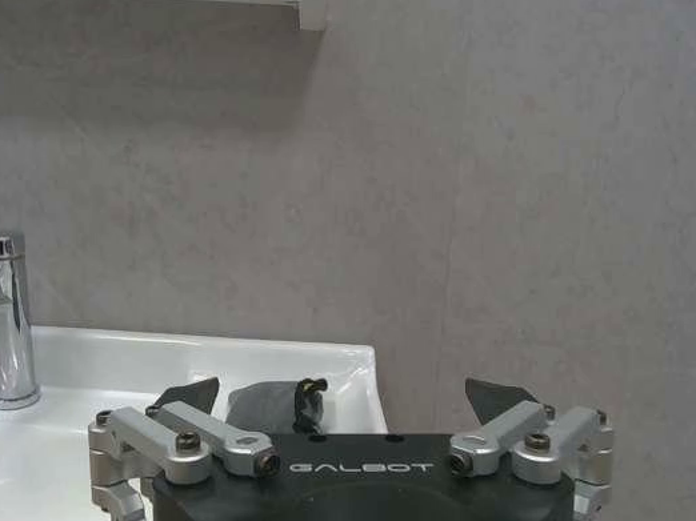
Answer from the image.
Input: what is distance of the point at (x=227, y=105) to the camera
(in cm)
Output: 59
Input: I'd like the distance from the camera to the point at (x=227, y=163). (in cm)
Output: 60
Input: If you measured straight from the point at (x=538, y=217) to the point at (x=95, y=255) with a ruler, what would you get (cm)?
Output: 53
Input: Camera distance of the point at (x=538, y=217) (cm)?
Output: 63
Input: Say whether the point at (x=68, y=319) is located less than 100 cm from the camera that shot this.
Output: yes
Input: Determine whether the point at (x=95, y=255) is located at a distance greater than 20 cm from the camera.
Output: yes
